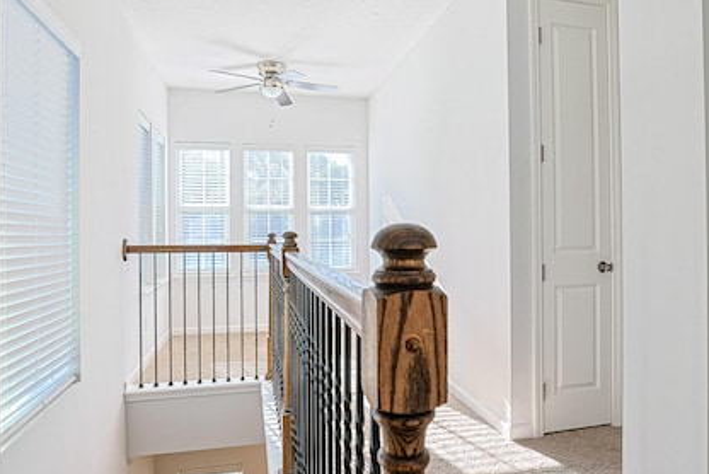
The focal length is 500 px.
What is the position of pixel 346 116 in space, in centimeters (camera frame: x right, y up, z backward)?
(-7, 147, -619)

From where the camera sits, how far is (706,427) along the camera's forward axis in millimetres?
1380

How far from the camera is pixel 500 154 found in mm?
2772

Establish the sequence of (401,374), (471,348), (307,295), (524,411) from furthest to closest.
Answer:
(471,348) → (524,411) → (307,295) → (401,374)

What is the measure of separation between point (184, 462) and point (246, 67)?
3.90 m

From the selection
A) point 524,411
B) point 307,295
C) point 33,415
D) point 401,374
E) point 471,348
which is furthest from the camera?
point 471,348

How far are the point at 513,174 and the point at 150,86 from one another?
3.71m

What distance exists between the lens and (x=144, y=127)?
4.68m

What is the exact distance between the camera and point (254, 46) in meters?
4.48

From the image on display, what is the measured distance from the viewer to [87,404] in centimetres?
296

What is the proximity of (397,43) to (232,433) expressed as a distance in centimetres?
345

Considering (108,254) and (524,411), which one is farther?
(108,254)

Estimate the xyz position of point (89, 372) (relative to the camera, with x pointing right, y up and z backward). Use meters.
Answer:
(-1.50, -0.77, -2.99)

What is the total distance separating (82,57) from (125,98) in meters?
1.01

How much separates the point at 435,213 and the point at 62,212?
245cm

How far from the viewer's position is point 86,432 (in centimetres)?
292

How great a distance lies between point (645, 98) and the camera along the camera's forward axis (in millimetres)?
1613

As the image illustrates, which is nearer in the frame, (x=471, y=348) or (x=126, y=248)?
(x=471, y=348)

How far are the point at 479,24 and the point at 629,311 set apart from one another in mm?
2070

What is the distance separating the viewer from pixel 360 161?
6.20 meters

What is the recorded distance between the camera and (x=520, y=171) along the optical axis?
2.67 meters

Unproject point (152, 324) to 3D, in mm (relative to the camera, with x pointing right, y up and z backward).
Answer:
(-1831, -806, -4760)

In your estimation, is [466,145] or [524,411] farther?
[466,145]
